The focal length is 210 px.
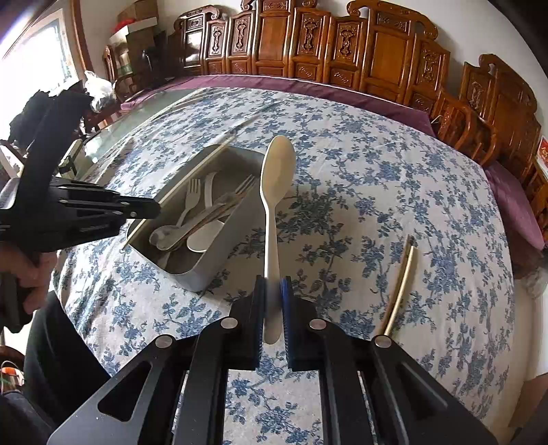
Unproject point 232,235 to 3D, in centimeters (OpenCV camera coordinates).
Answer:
(-4.9, 0.5, 25.0)

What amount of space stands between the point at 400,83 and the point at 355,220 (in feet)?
3.61

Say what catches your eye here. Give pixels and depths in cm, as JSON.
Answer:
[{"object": "tray", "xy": [206, 270], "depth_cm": 22.0}, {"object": "cream spoon", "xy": [276, 178], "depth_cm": 15.9}]

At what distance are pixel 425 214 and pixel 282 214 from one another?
25.1cm

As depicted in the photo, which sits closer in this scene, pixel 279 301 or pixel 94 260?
pixel 279 301

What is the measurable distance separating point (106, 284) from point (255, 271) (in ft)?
0.76

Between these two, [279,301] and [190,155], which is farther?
[190,155]

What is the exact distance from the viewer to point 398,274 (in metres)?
0.24

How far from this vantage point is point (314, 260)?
25.8cm

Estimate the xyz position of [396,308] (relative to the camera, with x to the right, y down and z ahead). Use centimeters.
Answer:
(15.0, 9.4, 21.1)

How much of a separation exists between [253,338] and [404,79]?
1316mm

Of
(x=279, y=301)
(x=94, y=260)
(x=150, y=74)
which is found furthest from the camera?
(x=150, y=74)

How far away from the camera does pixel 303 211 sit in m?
0.30

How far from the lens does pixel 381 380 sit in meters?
0.05

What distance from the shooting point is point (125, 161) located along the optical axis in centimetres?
41.3

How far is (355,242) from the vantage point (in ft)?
0.89

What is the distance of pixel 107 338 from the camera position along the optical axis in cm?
19.3

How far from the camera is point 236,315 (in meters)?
0.09
